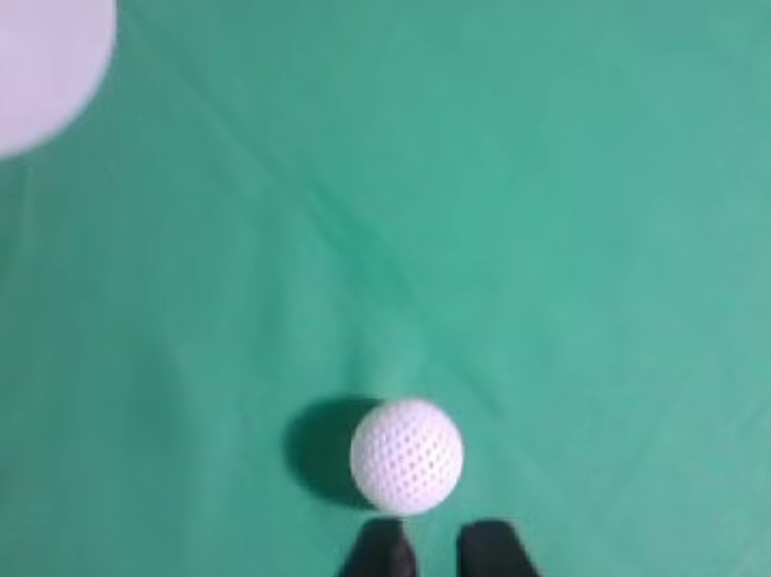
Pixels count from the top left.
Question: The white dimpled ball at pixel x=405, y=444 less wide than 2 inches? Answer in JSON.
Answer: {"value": true}

